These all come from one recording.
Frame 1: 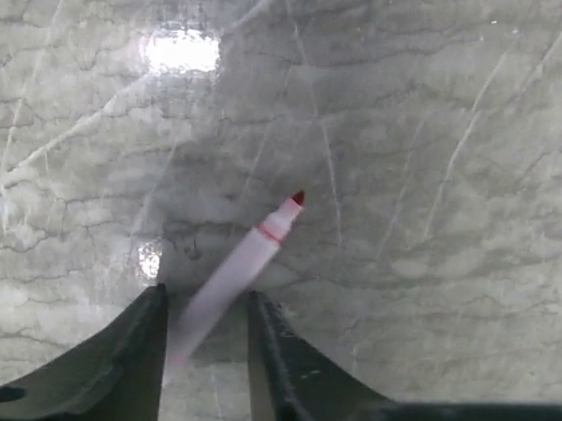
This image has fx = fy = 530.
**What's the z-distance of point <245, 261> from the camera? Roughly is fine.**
15 cm

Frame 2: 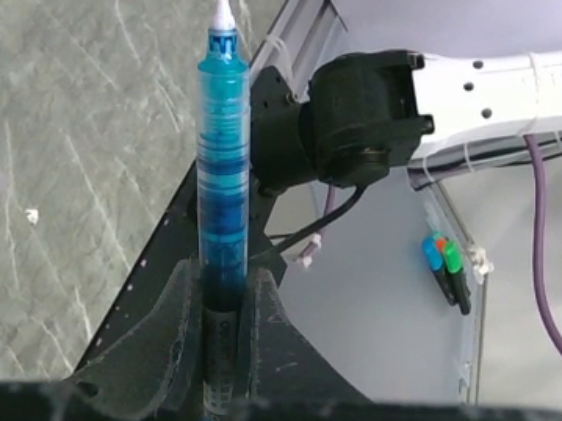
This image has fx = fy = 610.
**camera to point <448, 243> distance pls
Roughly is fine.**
80 cm

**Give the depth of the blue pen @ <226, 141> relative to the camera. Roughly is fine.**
11 cm

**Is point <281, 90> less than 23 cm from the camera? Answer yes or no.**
no

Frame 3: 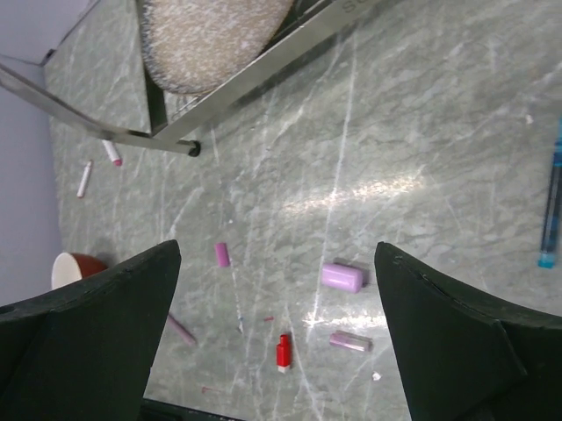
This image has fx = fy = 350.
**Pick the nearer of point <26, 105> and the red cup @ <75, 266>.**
the red cup @ <75, 266>

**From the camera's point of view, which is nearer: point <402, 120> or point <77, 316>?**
point <77, 316>

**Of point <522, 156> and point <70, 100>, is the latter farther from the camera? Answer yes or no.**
yes

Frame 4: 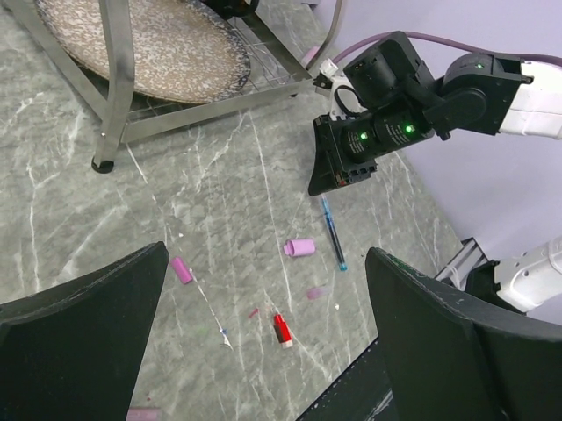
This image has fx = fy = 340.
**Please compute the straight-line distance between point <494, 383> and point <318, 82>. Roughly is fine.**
47 cm

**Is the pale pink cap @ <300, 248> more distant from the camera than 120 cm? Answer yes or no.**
no

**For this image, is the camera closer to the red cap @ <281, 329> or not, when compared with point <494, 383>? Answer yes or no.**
no

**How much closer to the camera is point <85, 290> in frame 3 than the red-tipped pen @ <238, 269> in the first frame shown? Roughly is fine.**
6 cm

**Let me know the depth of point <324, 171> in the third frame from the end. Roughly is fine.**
45 cm

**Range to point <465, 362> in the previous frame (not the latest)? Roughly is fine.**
7 cm

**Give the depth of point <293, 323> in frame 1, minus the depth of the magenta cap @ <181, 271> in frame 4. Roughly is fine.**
-24 cm

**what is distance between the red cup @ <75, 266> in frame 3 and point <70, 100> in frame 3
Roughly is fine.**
35 cm

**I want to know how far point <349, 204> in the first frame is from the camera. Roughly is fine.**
14 cm

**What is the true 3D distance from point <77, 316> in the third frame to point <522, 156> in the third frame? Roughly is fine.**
31 cm

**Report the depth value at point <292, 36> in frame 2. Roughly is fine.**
63 cm

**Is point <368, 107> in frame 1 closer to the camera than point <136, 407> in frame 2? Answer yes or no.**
no

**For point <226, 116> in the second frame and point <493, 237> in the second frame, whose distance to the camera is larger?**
point <493, 237> in the second frame

